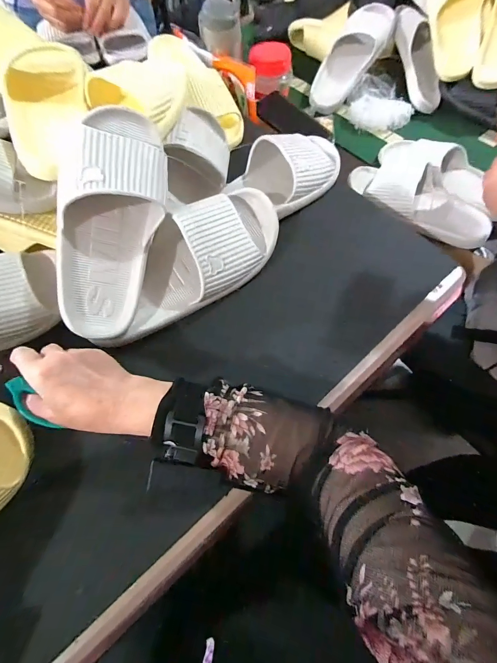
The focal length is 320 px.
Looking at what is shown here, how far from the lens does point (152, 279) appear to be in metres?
0.411

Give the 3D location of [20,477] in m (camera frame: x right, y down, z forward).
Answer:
(-0.229, 0.146, 0.326)

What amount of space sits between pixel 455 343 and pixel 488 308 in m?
0.092

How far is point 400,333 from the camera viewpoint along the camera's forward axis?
0.419 meters

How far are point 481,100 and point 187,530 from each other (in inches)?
41.47

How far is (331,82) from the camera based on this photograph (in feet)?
2.521

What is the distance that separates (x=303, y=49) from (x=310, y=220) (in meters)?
0.684

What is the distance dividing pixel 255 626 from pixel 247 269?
1.311ft

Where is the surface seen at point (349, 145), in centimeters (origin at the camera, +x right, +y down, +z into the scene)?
(22.3, -41.1, 71.9)

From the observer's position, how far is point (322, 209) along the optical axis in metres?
0.492

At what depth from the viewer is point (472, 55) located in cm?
72.2

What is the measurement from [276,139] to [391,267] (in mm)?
258

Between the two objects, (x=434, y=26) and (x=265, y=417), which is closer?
(x=265, y=417)

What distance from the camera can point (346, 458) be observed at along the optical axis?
275 mm

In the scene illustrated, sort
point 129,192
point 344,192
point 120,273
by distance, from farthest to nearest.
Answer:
point 344,192, point 120,273, point 129,192

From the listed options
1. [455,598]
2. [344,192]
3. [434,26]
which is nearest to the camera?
[455,598]

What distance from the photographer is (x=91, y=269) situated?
36.6cm

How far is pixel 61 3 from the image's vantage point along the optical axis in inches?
23.37

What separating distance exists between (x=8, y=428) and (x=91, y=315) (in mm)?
140

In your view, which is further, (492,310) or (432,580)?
(492,310)

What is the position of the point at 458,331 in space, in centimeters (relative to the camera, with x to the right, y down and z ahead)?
(44.2, 0.1, 68.2)

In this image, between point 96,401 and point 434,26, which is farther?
point 434,26

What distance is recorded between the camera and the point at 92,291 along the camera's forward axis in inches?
14.43
